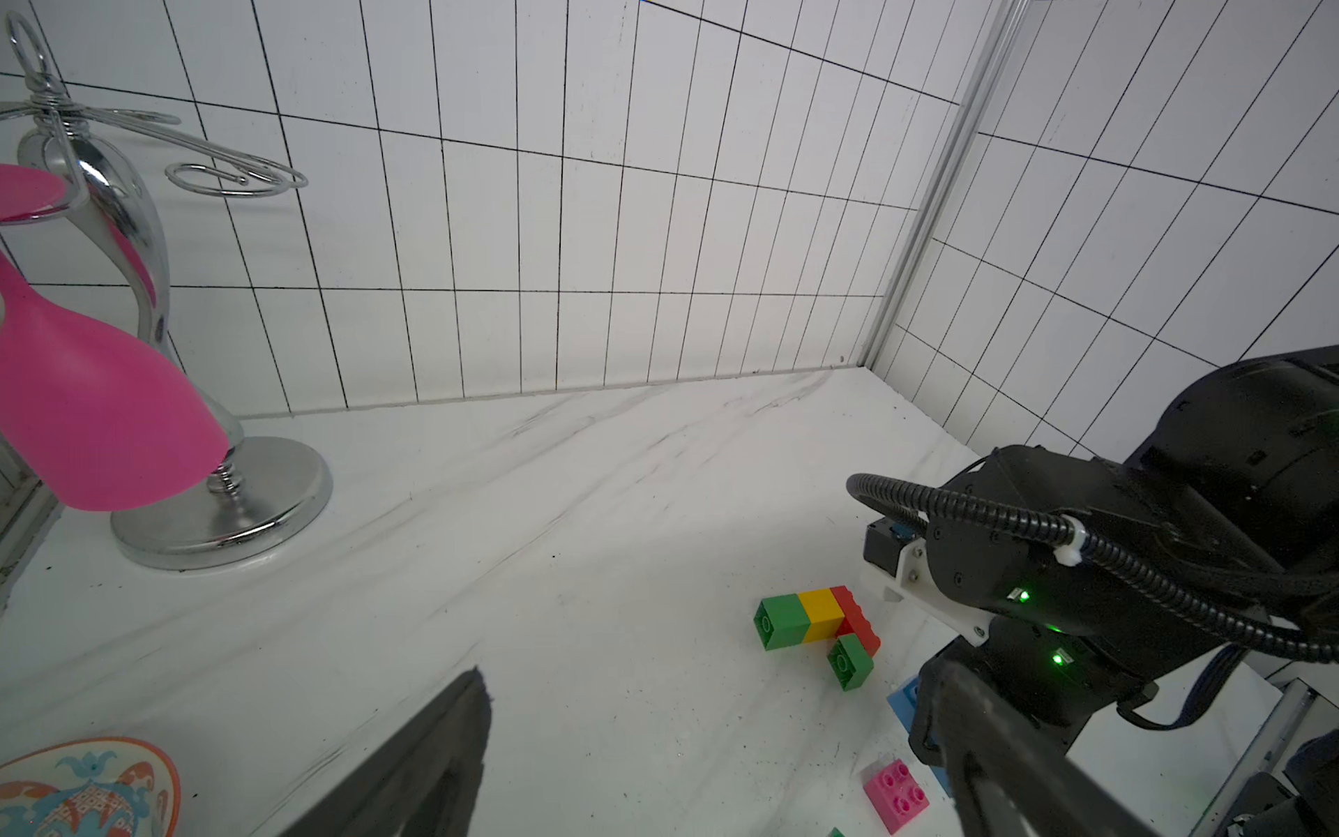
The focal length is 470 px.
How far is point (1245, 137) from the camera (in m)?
0.52
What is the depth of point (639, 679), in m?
0.39
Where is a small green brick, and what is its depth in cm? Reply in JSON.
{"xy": [778, 620], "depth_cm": 42.5}
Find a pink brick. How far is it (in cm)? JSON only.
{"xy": [899, 800], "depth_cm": 7.4}
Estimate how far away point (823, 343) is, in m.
0.89
